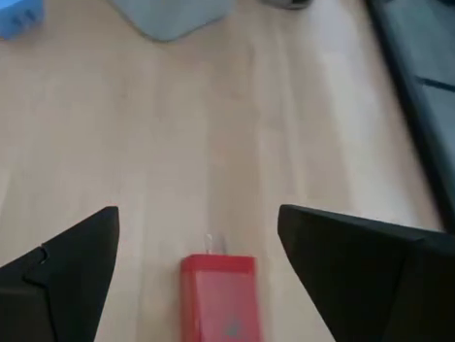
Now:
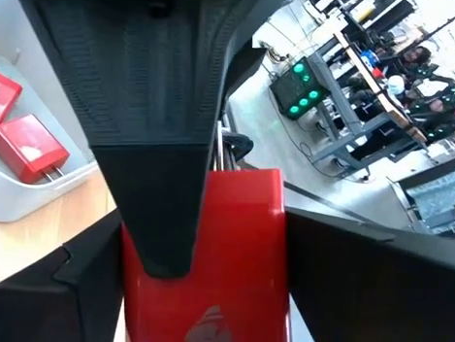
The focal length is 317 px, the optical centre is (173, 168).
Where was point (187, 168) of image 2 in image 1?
moved
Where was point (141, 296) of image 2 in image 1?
moved
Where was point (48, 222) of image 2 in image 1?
[195, 43]
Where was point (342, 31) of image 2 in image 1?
out of view
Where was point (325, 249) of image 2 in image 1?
on the gripper
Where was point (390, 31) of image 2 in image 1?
out of view
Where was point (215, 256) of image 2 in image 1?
moved
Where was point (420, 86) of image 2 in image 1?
out of view
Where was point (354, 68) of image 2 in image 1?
out of view
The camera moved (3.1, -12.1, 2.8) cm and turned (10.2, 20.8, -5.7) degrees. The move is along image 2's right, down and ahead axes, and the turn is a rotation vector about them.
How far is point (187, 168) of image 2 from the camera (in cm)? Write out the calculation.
Match in image 1: it moved, so can't triangulate
Depth ≈ 6.8 cm
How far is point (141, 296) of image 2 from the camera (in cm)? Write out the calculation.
Match in image 1: it moved, so can't triangulate
Depth ≈ 8.0 cm
